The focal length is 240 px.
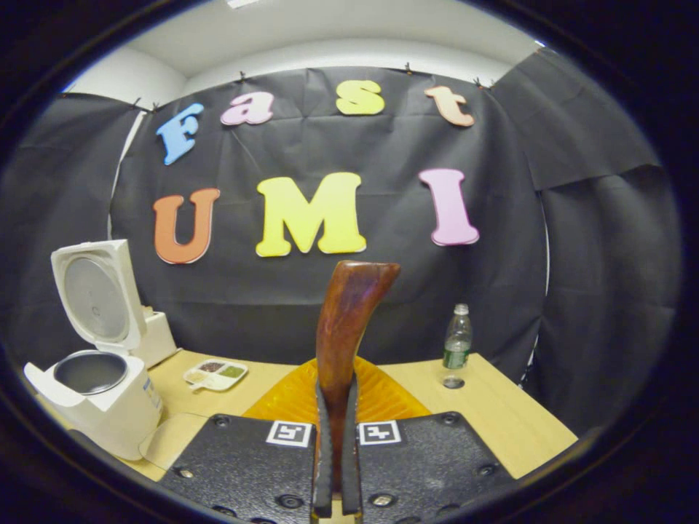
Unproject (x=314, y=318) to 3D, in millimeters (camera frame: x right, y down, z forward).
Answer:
(-106, 199, 699)

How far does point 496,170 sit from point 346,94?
0.670 m

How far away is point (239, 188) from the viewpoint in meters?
0.706

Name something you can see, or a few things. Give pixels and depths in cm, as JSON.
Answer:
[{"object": "plastic bottle", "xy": [455, 346], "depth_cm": 43.5}, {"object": "small divided tray", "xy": [215, 373], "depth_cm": 48.1}]

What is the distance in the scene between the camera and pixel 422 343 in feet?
2.318

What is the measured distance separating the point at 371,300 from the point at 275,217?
69.7cm

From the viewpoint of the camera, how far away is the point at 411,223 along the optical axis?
706mm

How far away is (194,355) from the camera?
23.01 inches

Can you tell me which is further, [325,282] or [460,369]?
[325,282]

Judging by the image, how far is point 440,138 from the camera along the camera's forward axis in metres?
0.711

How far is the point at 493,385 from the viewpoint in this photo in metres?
0.401

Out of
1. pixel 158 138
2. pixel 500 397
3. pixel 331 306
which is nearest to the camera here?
pixel 331 306

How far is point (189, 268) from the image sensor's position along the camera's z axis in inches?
26.44

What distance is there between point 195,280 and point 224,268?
126 millimetres

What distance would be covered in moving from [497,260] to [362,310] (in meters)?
0.810

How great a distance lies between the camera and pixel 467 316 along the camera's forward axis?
1.457 ft

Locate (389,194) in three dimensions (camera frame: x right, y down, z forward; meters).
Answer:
(0.133, -0.246, 0.721)
